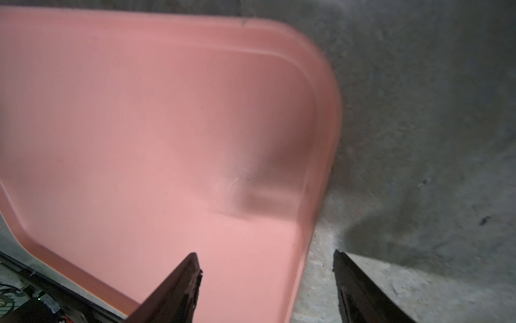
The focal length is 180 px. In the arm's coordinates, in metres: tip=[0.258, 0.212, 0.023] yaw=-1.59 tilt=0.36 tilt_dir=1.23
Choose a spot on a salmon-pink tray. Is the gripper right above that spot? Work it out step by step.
Salmon-pink tray: at (171, 121)
Where the gripper would land: (273, 236)
Gap right in the image ≈ -0.061 m
Gap up in the image ≈ 0.064 m
Image right, in the arm's axes = (cos(yaw), sin(yaw)) = (cos(-1.59), sin(-1.59)) = (-0.019, -1.000)
Image up, in the arm's axes = (-sin(yaw), cos(yaw)) = (1.000, -0.019)
Move = gap right * image right + gap up * image up = -0.061 * (-0.019, -1.000) + 0.064 * (1.000, -0.019) = (0.065, 0.060) m
Goal = tip + move = (0.258, 0.212) + (0.065, 0.060) = (0.323, 0.272) m
Length of the move = sqrt(0.065^2 + 0.060^2) = 0.088 m
Lined up (within 0.02 m)? 0.088 >= 0.02, so no
